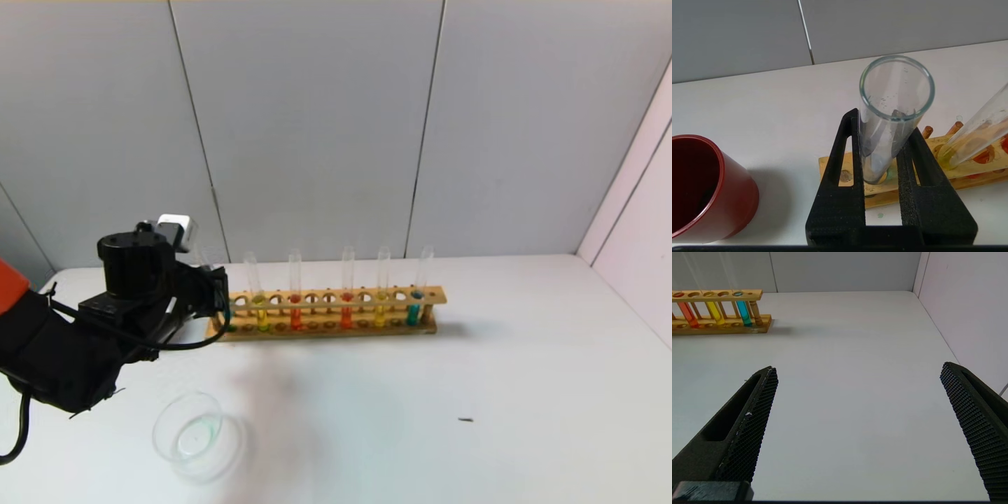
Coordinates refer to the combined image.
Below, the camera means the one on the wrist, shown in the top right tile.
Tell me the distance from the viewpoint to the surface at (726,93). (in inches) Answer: 13 inches
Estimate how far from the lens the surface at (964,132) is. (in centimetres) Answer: 13 centimetres
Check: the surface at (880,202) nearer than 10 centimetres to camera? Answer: no
